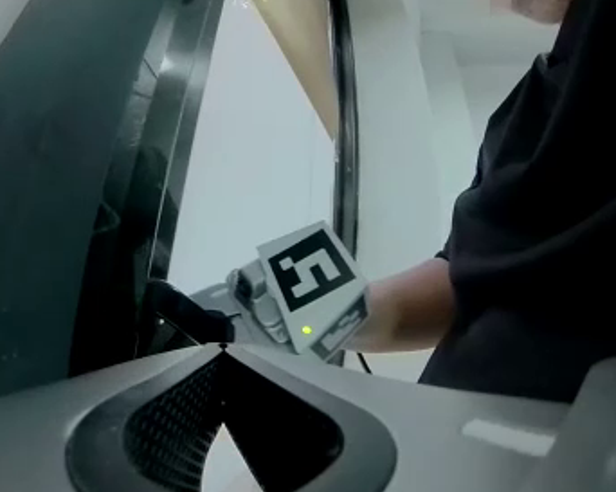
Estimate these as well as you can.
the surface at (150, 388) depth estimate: 2.9 in
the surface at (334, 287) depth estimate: 7.5 in
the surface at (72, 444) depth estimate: 1.7 in
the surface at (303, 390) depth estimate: 3.4 in
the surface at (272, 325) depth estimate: 8.1 in
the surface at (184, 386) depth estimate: 3.2 in
